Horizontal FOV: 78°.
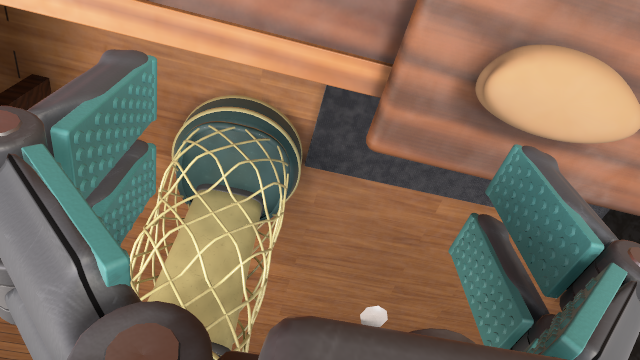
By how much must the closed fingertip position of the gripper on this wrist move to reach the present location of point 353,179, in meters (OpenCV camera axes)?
(0.164, 0.002, 1.830)

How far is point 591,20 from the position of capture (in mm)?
392

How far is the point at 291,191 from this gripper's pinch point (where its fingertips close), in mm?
1672

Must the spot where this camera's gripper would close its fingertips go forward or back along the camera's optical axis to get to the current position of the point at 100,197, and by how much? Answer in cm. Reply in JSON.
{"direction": "back", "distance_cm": 3.0}

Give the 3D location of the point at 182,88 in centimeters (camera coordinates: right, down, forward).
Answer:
(-58.9, -39.2, 170.6)

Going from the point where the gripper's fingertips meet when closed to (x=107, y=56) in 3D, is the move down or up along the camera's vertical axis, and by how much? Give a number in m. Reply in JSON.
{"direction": "up", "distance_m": 0.029}

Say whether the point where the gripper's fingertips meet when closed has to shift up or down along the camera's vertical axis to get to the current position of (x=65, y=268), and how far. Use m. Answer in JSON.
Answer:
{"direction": "down", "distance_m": 0.017}

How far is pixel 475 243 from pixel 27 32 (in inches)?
78.02

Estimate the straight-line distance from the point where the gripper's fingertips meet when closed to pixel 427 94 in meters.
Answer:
0.334

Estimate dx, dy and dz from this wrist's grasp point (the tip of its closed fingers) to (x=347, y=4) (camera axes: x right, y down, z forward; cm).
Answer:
(2.7, -18.2, 28.5)

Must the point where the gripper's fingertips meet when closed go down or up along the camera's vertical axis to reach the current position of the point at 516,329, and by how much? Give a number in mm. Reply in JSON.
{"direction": "down", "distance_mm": 46}

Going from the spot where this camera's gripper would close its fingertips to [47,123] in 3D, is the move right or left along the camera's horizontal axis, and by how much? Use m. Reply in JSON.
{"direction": "left", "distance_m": 0.058}

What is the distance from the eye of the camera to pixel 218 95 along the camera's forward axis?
1.721 meters

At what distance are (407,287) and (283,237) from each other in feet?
2.759

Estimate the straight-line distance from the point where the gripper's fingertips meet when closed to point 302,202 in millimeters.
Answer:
1928

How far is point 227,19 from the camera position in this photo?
1.420ft

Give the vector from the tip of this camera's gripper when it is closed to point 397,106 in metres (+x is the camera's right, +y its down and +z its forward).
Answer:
(0.085, -0.078, 0.308)

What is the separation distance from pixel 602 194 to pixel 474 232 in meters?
0.476

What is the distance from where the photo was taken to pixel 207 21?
0.425 m

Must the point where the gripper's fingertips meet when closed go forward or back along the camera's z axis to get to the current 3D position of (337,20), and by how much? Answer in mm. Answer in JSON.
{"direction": "forward", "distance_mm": 295}
